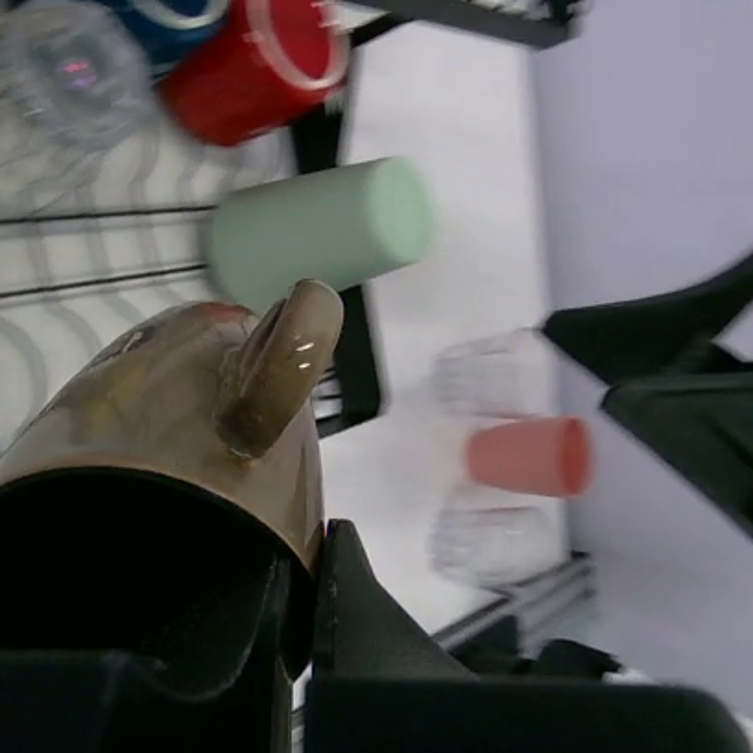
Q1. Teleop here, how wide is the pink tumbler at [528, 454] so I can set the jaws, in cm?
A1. 6.9 centimetres

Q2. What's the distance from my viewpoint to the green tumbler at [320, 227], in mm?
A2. 415 millimetres

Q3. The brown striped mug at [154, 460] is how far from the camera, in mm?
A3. 111 millimetres

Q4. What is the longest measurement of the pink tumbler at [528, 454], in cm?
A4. 12.1 centimetres

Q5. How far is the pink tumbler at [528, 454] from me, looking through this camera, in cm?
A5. 66.5 centimetres

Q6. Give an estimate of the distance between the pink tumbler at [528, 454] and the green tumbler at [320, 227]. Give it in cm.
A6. 33.7 centimetres

